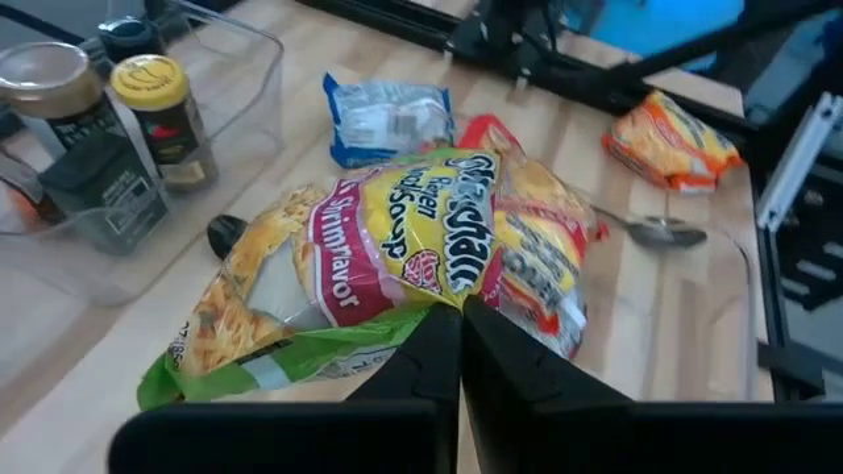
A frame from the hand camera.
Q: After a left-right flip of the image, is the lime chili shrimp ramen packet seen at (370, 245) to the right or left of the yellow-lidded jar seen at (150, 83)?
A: left
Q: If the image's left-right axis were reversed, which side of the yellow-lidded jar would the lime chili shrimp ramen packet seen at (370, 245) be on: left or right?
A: left
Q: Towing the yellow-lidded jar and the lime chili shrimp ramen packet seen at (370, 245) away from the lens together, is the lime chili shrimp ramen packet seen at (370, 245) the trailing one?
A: yes
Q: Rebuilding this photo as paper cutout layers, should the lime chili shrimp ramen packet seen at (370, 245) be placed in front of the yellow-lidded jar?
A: yes
